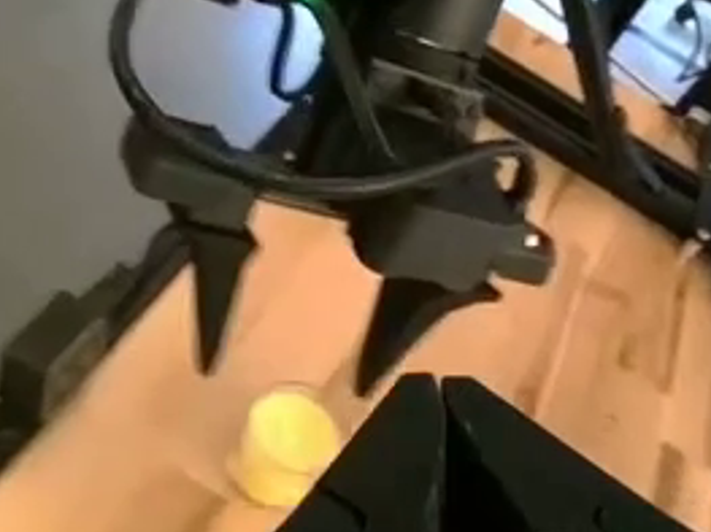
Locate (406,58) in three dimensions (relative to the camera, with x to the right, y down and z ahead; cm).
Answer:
(1.9, -7.6, 32.0)

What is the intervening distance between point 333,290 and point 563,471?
479 mm

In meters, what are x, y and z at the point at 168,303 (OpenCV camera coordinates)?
(-0.106, 0.022, 0.503)

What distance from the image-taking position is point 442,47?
1.054ft

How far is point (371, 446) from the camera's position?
0.083m

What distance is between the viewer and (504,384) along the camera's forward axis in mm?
559

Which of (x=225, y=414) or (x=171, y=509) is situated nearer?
(x=171, y=509)

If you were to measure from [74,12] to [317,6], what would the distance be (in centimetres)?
181.9

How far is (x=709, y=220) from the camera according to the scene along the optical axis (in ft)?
2.383

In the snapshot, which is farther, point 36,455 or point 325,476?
point 36,455

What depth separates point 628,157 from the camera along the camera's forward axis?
0.724 metres

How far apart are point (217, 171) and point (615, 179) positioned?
499 millimetres

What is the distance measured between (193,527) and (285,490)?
47mm

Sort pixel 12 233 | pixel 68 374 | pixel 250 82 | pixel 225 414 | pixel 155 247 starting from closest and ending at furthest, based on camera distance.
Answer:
pixel 68 374
pixel 225 414
pixel 155 247
pixel 12 233
pixel 250 82

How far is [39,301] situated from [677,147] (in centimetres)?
105.9

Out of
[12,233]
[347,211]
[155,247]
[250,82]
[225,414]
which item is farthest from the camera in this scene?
[250,82]

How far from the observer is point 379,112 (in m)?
0.324

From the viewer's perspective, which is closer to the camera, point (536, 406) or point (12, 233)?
point (536, 406)

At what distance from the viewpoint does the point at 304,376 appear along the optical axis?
1.659 feet

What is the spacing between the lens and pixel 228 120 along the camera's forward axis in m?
1.894

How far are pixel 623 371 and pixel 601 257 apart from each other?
109 mm

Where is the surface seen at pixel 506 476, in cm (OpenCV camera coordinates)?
(1.3, 1.8, 7.6)

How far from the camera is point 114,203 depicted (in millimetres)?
1648
